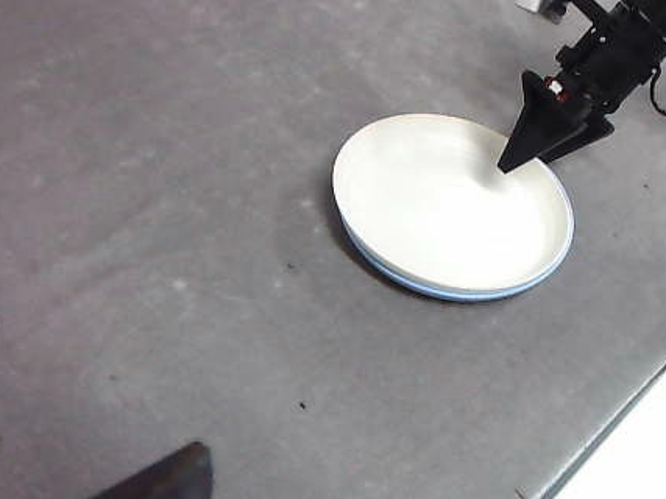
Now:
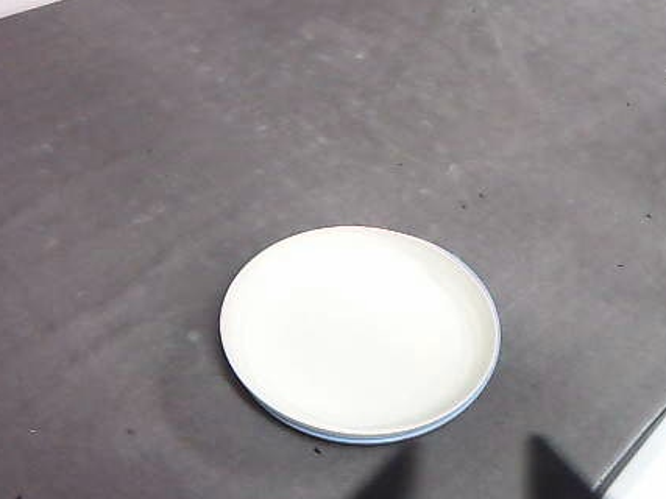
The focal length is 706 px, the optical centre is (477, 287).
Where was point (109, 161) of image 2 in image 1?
[97, 101]
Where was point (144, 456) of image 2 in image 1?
[127, 402]
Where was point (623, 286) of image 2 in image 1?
[616, 255]
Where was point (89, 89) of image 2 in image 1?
[78, 25]
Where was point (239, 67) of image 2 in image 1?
[234, 11]
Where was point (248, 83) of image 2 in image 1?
[243, 28]
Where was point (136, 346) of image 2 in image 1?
[121, 292]
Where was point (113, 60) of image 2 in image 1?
out of view
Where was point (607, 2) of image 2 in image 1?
out of view
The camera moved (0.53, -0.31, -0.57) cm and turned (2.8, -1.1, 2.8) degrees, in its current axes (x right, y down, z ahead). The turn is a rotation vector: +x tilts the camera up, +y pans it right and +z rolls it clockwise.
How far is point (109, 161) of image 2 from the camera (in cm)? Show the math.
Same point in image 1: (97, 101)
Lens distortion: small
With the camera's turn undone = (97, 101) rotated by (-2.8, 1.1, -2.8) degrees = (111, 157)
Disparity in y = 157 - 161 = -4 px, too small to triangulate
Depth: about 64.1 cm
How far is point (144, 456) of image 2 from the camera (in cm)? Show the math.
Same point in image 1: (127, 402)
Lens distortion: small
With the camera's turn undone = (127, 402) rotated by (-2.8, 1.1, -2.8) degrees = (147, 453)
Disparity in x = 147 - 144 = 3 px, too small to triangulate
Depth: about 46.6 cm
